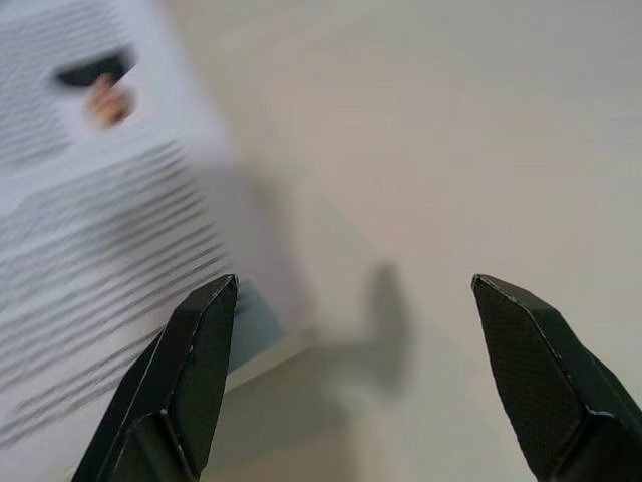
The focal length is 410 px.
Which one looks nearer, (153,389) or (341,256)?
(153,389)

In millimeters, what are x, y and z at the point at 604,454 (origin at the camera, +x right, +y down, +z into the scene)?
(44, 34, 64)

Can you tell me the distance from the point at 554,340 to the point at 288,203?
0.314 feet

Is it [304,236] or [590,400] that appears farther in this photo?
[304,236]

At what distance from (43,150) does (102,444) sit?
12.3cm

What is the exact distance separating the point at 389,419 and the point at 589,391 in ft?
0.249

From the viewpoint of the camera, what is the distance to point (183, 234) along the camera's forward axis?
0.135 m

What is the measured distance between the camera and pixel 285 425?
0.408ft

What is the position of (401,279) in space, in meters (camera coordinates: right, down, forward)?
(0.028, 0.015, 0.145)

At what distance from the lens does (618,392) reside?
0.066 meters

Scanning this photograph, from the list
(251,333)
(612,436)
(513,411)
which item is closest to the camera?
(612,436)

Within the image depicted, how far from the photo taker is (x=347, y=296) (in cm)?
14.1

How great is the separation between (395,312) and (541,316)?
0.213 feet

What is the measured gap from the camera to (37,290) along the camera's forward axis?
4.85 inches

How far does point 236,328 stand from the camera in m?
0.125

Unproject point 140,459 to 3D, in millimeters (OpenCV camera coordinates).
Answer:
(-27, 34, 62)

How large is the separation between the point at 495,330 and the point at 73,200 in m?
0.135

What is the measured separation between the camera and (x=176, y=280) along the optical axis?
0.420 ft

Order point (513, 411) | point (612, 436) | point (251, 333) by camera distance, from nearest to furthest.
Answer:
point (612, 436)
point (513, 411)
point (251, 333)

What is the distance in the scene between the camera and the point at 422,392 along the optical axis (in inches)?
5.23

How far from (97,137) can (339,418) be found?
0.420 ft

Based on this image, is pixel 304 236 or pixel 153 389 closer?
pixel 153 389

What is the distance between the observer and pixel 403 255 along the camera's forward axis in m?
0.148
